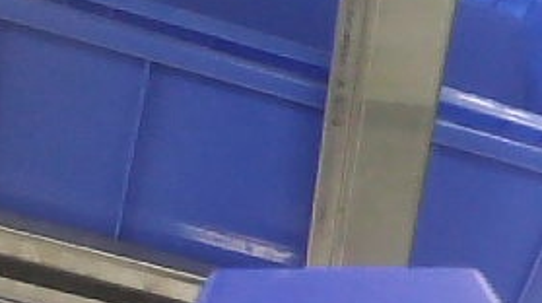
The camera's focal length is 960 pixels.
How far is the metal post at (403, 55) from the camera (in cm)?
53.7
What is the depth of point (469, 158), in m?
0.63
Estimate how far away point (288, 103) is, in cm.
62.4
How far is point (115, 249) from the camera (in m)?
0.66
